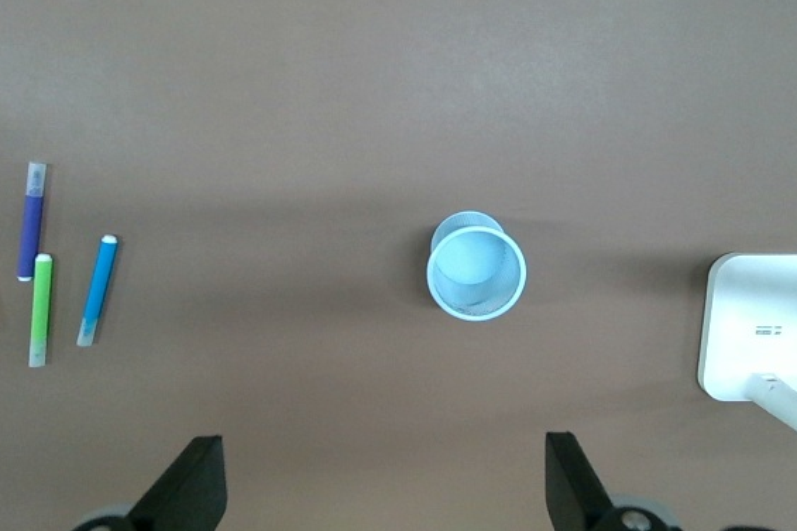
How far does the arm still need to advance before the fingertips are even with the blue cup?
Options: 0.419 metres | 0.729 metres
0.419 metres
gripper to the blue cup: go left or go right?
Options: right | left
right
